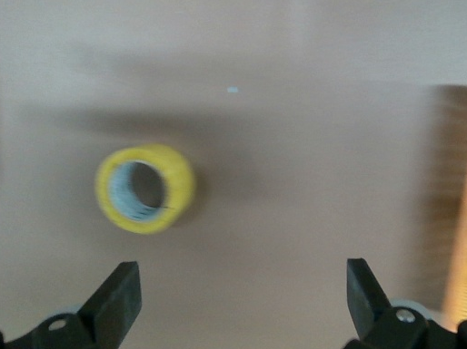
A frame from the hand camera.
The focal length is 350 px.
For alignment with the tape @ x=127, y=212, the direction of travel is left.
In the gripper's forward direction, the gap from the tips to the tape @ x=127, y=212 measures 0.293 m.
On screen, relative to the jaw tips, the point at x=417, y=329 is lower.
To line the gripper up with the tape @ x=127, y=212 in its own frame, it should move 0.172 m left and 0.074 m down.
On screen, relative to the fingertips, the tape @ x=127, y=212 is higher.
